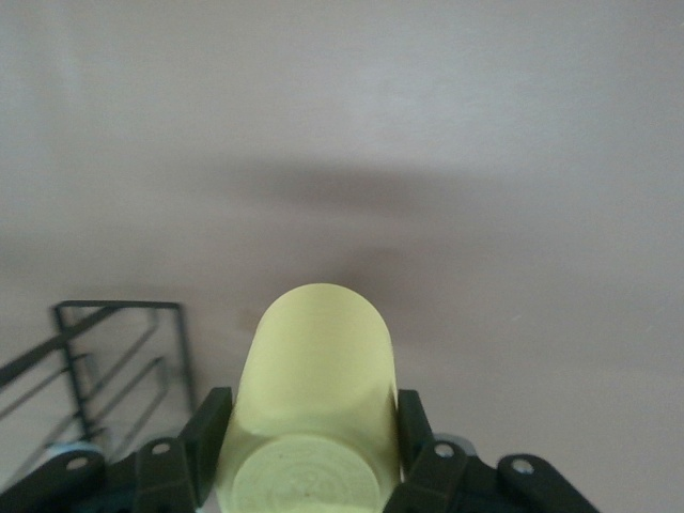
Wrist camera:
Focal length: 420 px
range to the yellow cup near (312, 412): 5.0 in
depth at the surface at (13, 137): 14.3 in
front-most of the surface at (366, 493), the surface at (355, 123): The surface at (366, 493)
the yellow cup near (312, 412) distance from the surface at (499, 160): 10.7 in
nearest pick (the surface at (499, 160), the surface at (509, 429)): The surface at (499, 160)
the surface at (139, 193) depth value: 14.4 in
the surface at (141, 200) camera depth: 14.5 in
